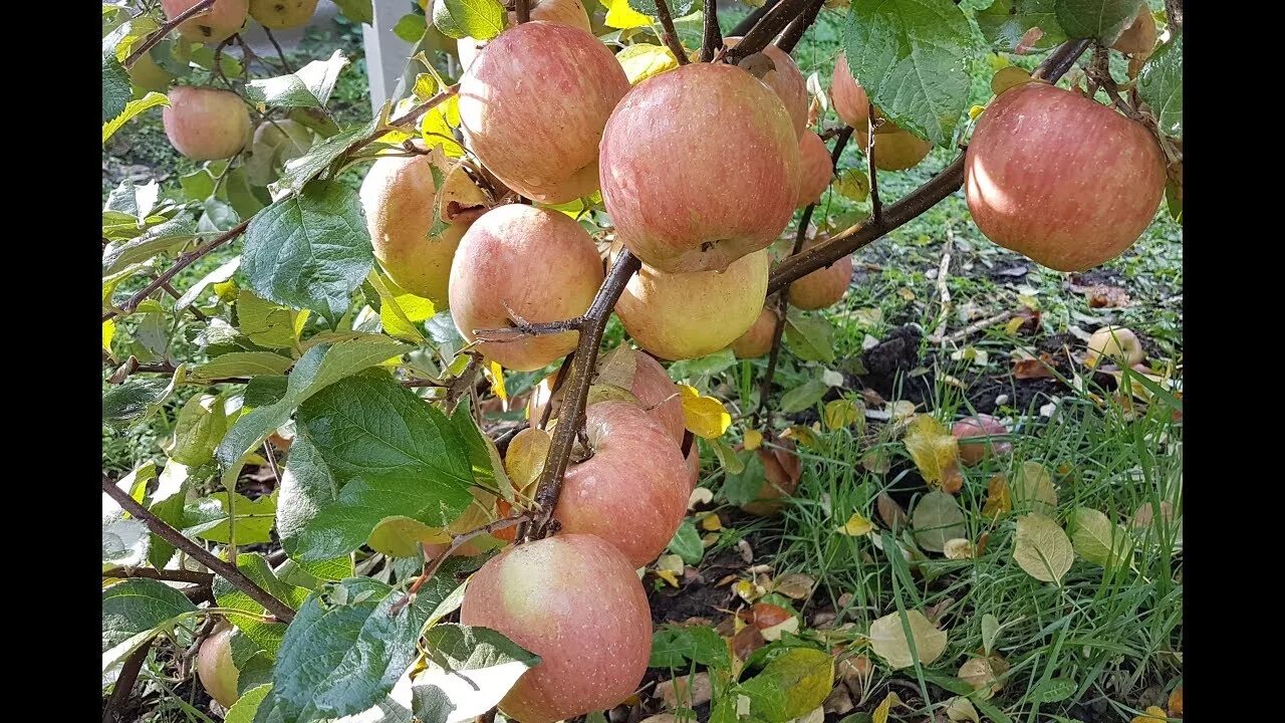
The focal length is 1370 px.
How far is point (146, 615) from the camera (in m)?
0.584
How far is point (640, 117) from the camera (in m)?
0.475
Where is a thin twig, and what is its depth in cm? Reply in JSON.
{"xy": [198, 552], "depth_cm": 59.0}
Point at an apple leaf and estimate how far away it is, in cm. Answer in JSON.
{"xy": [310, 248], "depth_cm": 51.7}
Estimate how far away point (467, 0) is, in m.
0.556
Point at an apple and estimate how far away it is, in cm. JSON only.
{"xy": [701, 169], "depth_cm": 47.3}
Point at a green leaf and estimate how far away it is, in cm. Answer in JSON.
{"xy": [303, 388], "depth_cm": 47.5}
